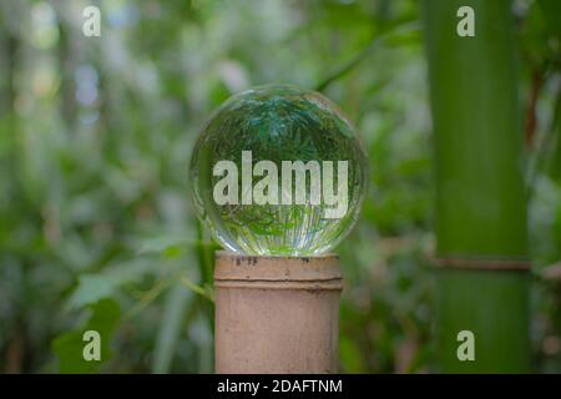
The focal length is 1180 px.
> Find the distance between the glass sphere located at (278, 172) and the camera.
543 mm.
> Tell me: the point at (297, 277) or the point at (506, 241), which is nearer the camera?
The point at (297, 277).
> What's the range from the camera to the bamboo post located at (277, 313)?
517 mm.
> Please report the distance between the lens and the point at (242, 277).
518 mm.
> Distance of the point at (227, 263) from the lens?
525 mm.
> Measure the straight-line distance from the point at (242, 277) to the bamboo post located at (277, 313).
22 mm.
